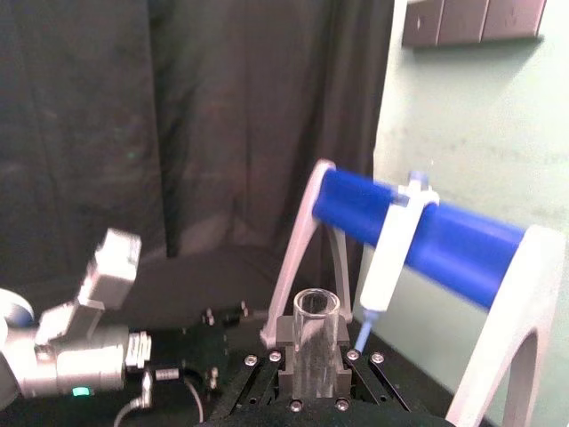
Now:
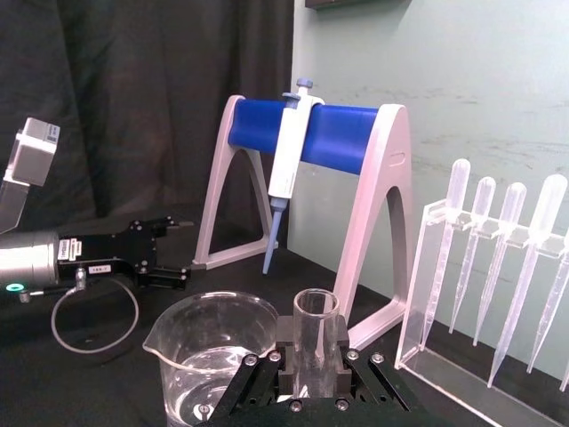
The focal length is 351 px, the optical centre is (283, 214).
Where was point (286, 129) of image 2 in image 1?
[391, 230]
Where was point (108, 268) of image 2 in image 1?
[175, 372]
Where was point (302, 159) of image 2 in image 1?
[407, 262]
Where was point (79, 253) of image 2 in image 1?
[148, 355]
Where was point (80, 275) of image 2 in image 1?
[146, 384]
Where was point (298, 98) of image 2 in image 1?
[409, 197]
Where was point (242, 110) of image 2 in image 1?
[331, 183]
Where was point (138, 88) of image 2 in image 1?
[218, 131]
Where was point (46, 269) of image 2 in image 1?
[113, 376]
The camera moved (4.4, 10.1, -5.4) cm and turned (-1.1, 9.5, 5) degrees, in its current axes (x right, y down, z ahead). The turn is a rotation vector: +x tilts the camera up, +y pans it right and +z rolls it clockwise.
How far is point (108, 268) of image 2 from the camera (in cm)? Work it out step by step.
In image 1: (175, 372)
Lens distortion: small
Without the rotation = (175, 372) rotated by (1.1, -9.5, -5) degrees = (124, 386)
Parallax in y = 386 - 268 = 118 px
Pixels from centre = 386 - 214 = 172 px
Depth = (focal length * move down - pixels from centre * move ahead) / parallax = (351 * 10.1 - 172 * (-5.4)) / 118 = (3545.1 - (-928.8)) / 118 = 4473.9 / 118 = 37.9 cm
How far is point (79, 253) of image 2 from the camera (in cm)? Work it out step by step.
In image 1: (148, 355)
Lens distortion: small
Without the rotation = (148, 355) rotated by (1.1, -9.5, -5) degrees = (92, 373)
Parallax in y = 373 - 253 = 120 px
Pixels from centre = 373 - 214 = 159 px
Depth = (focal length * move down - pixels from centre * move ahead) / parallax = (351 * 10.1 - 159 * (-5.4)) / 120 = (3545.1 - (-858.6)) / 120 = 4403.7 / 120 = 36.7 cm
